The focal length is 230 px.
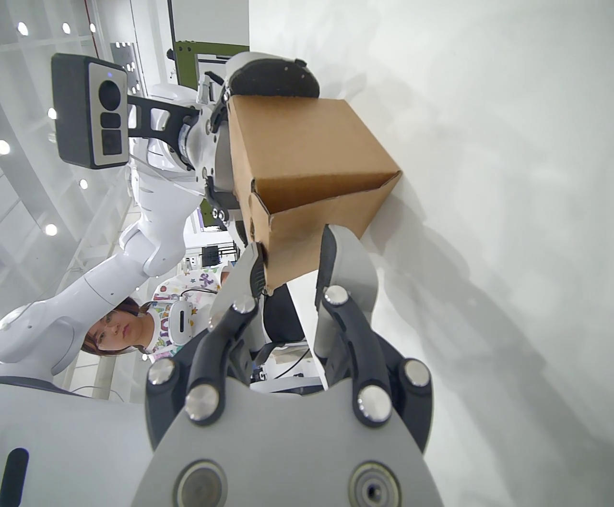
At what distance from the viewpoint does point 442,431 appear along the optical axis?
0.133 m

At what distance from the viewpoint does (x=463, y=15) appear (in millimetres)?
91

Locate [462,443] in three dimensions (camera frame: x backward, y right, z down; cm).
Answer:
(-11.9, 9.3, 11.8)

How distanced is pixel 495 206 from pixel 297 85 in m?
0.136

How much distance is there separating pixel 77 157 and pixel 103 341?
0.808 metres

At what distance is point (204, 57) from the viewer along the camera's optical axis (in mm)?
650

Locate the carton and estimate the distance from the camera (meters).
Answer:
(307,149), 0.126 meters

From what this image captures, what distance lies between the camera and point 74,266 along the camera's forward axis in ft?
13.427

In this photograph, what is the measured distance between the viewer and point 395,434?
0.167 feet

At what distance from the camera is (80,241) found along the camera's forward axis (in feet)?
14.106

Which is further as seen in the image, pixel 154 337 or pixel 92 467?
pixel 154 337

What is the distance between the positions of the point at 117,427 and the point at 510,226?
528 mm

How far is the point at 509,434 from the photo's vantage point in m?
0.093

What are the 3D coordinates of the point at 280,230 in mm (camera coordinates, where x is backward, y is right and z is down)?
(-118, -11, -5)

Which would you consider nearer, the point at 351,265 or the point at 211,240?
the point at 351,265

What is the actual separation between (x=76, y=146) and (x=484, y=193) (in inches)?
9.01

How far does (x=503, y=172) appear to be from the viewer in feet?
0.291
